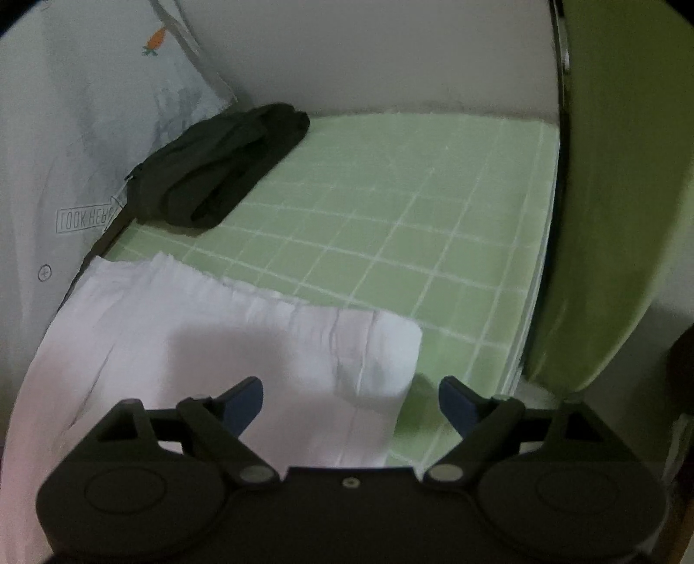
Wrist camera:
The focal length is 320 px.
| viewer distance to the white pants @ 243,329 (inches) | 9.1 |
| grid sheet in frame | Y |
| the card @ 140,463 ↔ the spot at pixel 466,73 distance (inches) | Not in the image |
